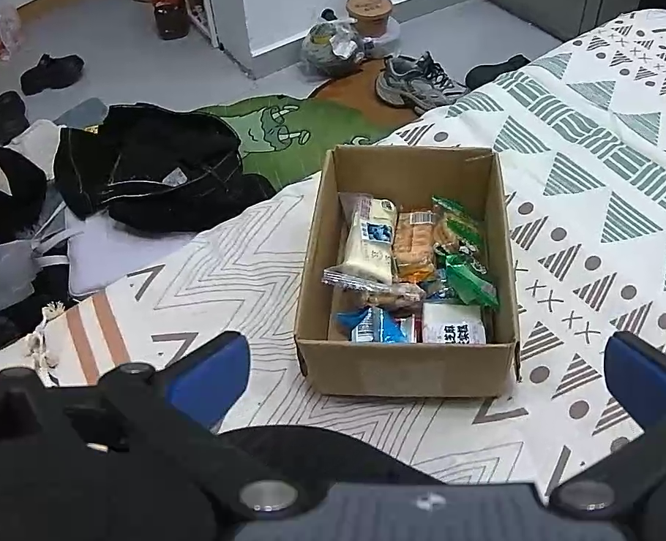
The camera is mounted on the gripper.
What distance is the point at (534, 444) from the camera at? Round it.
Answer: 39 cm
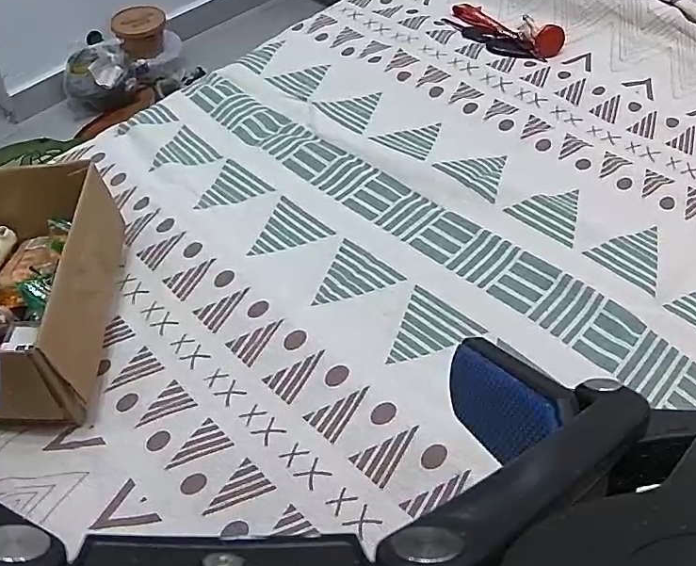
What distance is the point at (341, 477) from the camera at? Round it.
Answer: 44 cm
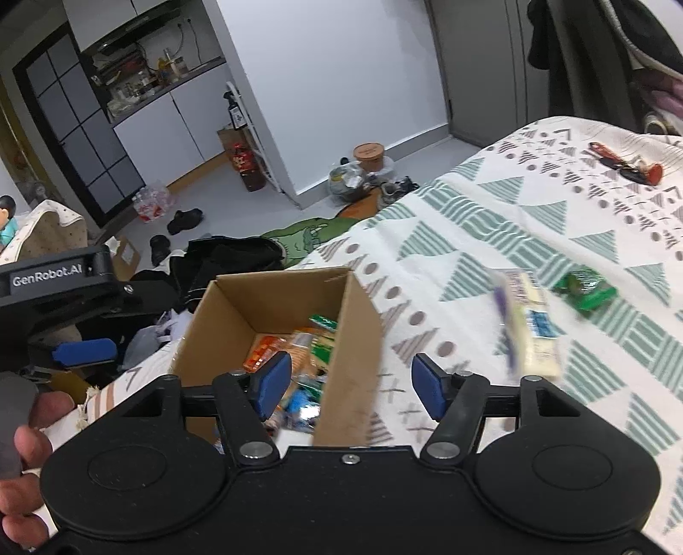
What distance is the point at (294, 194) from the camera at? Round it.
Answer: 139 cm
